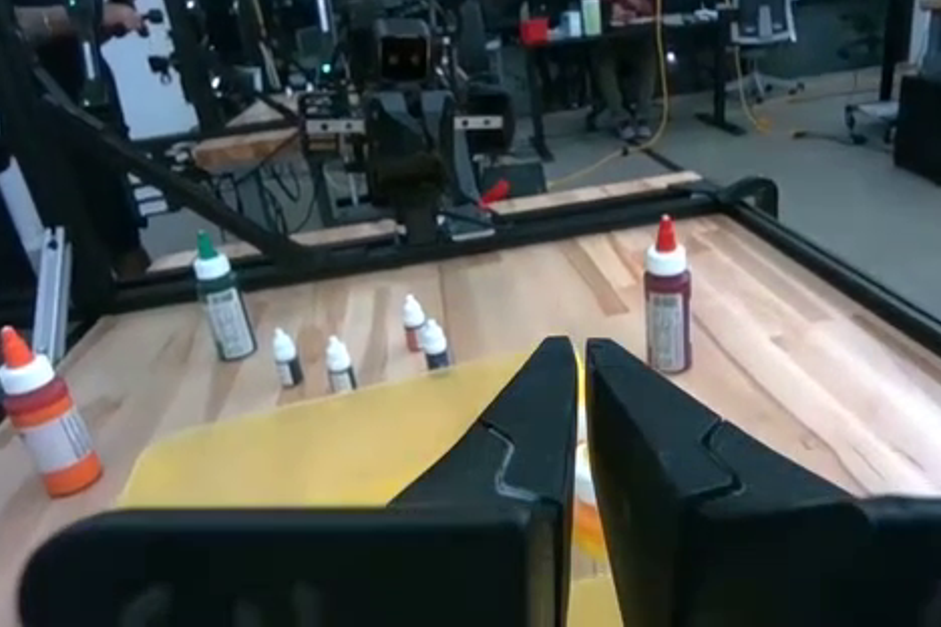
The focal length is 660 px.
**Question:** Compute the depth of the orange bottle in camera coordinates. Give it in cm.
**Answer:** 41.5 cm

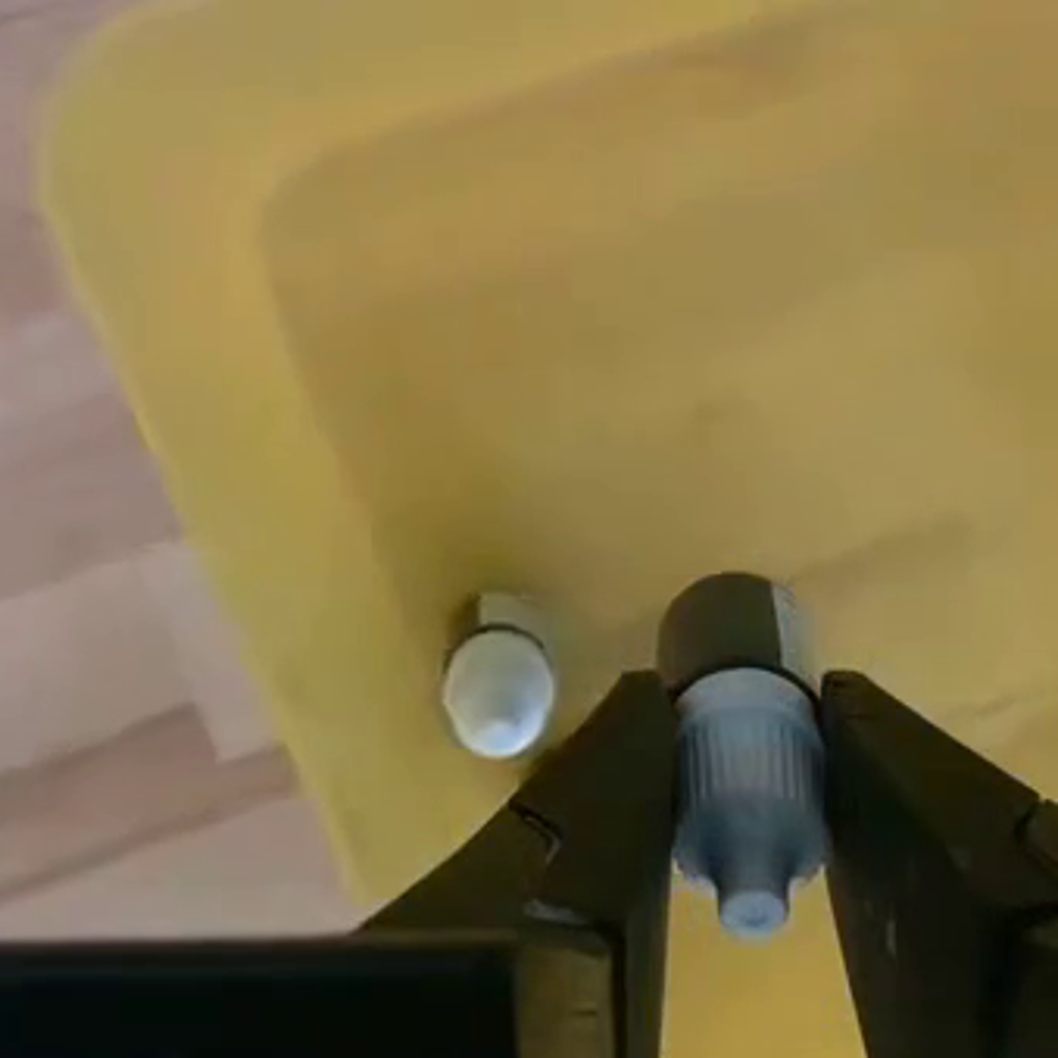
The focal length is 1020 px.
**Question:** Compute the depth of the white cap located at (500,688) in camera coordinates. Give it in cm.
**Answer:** 16.3 cm

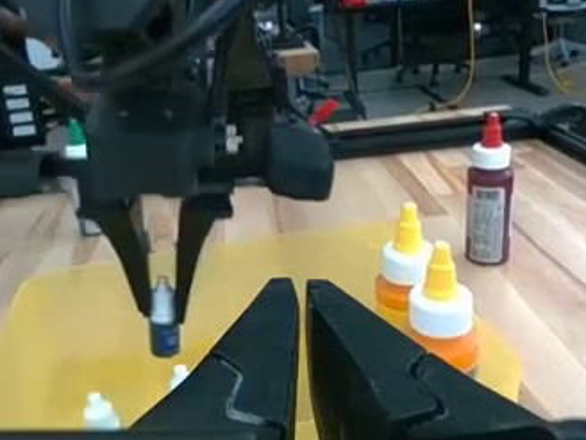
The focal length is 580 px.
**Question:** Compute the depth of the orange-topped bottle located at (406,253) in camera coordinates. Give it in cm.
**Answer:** 29.4 cm

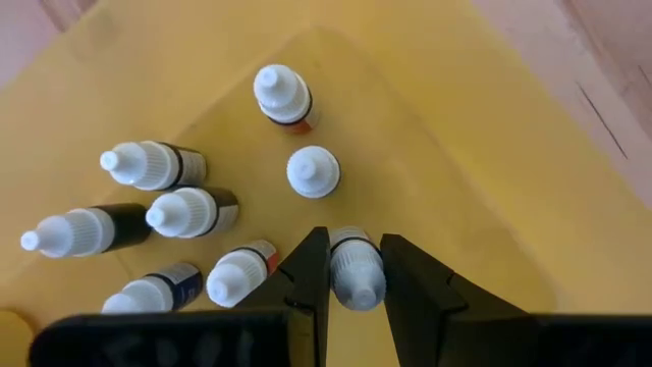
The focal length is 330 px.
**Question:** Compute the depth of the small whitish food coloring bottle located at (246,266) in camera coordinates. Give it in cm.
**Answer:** 10.9 cm

